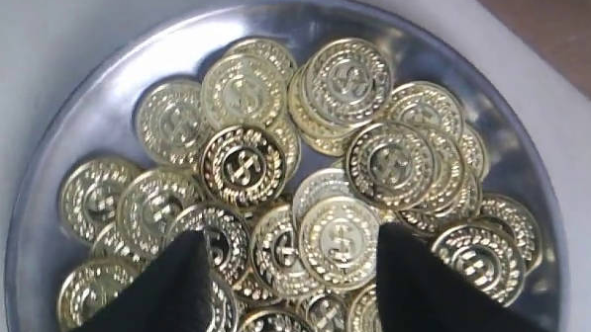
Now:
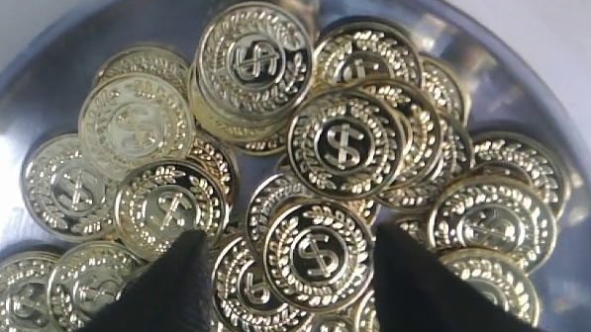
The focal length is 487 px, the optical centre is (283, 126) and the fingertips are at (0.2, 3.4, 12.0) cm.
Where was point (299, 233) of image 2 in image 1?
[332, 220]
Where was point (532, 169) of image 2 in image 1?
[519, 230]
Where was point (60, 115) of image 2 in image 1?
[193, 64]
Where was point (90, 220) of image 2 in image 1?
[178, 152]
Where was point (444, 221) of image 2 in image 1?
[445, 248]
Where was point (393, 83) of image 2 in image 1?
[441, 133]
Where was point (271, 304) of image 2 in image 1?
[293, 268]
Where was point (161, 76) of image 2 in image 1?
[276, 66]
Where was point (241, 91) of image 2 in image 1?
[330, 98]
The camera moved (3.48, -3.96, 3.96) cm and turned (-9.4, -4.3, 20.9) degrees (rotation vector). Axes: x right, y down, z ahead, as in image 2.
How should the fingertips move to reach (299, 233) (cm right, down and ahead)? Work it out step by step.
Match in image 1: (332, 220)
Lens distortion: small
Without the rotation = (332, 220) rotated by (9.4, 4.3, -20.9) degrees = (384, 111)
Shift in y = 111 - 233 = -122 px
Pixels from centre = 111 - 126 = -15 px
Depth = (focal length · move down - pixels from centre · move ahead) / shift = (487 · (-3.96) - (-15) · 3.96) / (-122) = (-1928.52 - (-59.4)) / (-122) = -1869.12 / (-122) = 15.3 cm
Right of the camera = (x - centre x) · depth / focal length = (299 - 283) · 15.3 / 487 = 0.5 cm
Down from the camera = (y - centre y) · depth / focal length = (233 - 126) · 15.3 / 487 = 3.4 cm
From the fingertips = (right, down, depth) - fingertips = (0.5, 3.4, 15.3) - (0.2, 3.4, 12.0) = (0.3, 0.0, 3.3) cm
Would closing now pinch that exact spot? no
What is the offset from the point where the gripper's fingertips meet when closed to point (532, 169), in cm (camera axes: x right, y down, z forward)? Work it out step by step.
Match in image 1: (519, 230)
Lens distortion: small
Without the rotation = (519, 230) rotated by (9.4, 4.3, -20.9) degrees = (572, 53)
Shift in y = 53 - 169 = -116 px
Pixels from centre = 53 - 126 = -73 px
Depth = (focal length · move down - pixels from centre · move ahead) / shift = (487 · (-3.96) - (-73) · 3.96) / (-116) = (-1928.52 - (-289.08)) / (-116) = -1639.44 / (-116) = 14.1 cm
Right of the camera = (x - centre x) · depth / focal length = (532 - 283) · 14.1 / 487 = 7.2 cm
Down from the camera = (y - centre y) · depth / focal length = (169 - 126) · 14.1 / 487 = 1.2 cm
From the fingertips = (right, down, depth) - fingertips = (7.2, 1.2, 14.1) - (0.2, 3.4, 12.0) = (7.0, -2.2, 2.1) cm
Would closing now pinch that exact spot? no
